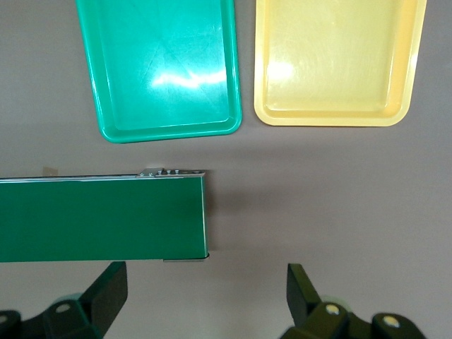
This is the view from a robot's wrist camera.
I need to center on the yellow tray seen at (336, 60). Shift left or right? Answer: Right
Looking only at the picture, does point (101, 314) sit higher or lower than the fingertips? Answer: Lower
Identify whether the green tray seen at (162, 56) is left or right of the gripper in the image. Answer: Left
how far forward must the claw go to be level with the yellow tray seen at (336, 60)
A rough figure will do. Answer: 331 millimeters
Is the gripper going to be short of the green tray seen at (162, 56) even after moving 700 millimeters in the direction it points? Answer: No
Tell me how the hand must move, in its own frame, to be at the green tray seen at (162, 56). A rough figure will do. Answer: Left 99 millimeters, up 222 millimeters, forward 339 millimeters
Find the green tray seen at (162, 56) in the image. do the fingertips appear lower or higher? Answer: Lower
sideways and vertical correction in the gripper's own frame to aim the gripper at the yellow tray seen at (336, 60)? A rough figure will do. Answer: Right 202 millimeters, up 214 millimeters
